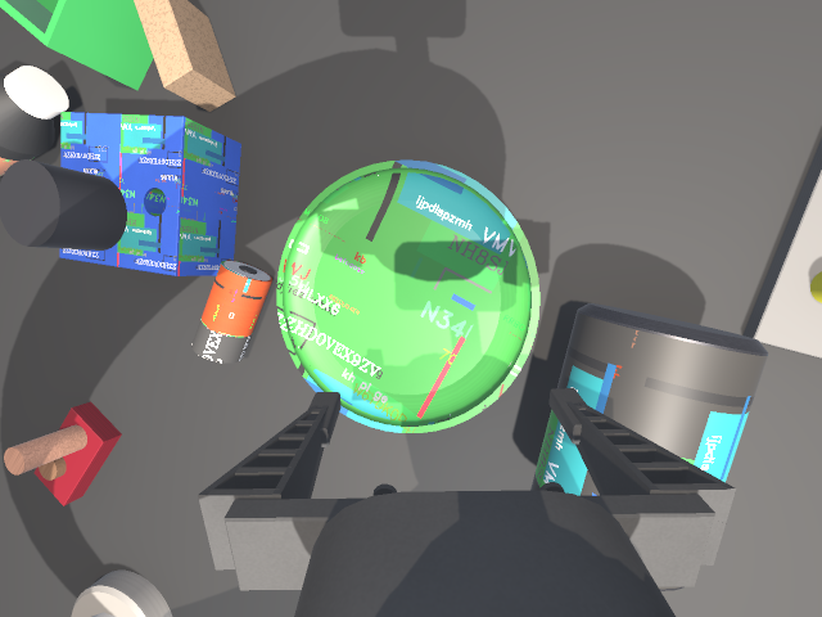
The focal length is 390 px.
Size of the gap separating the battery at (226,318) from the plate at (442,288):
0.5 cm
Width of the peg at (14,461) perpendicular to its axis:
2.0 cm
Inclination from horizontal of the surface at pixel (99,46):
90°
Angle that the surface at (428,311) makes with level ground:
0°
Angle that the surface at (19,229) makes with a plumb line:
90°
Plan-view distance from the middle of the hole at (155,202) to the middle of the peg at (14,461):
21.4 cm
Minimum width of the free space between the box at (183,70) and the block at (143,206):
2.0 cm
